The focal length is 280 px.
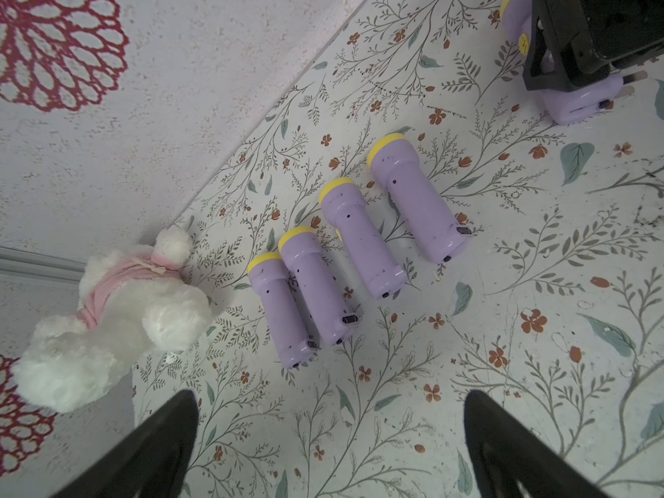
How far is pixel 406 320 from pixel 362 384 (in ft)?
0.235

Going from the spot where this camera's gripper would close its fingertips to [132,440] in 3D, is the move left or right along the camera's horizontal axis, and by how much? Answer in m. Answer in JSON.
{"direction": "left", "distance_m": 0.053}

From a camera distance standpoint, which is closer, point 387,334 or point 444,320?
point 444,320

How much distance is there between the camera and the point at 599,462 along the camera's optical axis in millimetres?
171

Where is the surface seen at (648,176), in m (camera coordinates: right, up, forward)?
(0.216, 0.046, 0.187)

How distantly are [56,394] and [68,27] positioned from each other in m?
0.384

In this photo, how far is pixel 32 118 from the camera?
38.1 centimetres

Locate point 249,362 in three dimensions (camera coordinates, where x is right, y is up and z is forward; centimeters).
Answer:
(-10.4, -13.4, 35.5)

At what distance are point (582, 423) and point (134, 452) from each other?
0.803ft

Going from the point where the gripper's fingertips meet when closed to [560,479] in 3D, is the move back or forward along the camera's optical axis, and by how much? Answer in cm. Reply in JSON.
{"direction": "back", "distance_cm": 3.7}

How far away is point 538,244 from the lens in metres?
0.213

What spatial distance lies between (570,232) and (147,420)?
0.873ft

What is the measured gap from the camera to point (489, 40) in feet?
0.896

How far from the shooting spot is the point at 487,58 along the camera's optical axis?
0.884 feet

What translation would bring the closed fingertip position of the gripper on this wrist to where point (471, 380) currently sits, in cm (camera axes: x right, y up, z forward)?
(10.8, -4.7, 12.3)

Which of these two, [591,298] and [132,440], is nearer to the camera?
[132,440]

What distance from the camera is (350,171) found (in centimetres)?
33.5

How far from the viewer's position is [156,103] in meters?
0.424

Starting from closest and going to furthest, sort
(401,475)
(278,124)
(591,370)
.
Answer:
(591,370), (401,475), (278,124)

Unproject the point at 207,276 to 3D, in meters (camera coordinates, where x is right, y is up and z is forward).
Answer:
(-0.199, -0.040, 0.448)

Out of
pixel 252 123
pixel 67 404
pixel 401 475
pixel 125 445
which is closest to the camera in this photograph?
pixel 125 445

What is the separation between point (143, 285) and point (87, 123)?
0.238 metres

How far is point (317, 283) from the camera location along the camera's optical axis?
0.285 meters

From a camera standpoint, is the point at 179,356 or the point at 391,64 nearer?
the point at 391,64

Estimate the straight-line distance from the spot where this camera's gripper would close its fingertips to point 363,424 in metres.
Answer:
0.194

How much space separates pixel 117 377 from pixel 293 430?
207 millimetres

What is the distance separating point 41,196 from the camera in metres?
0.464
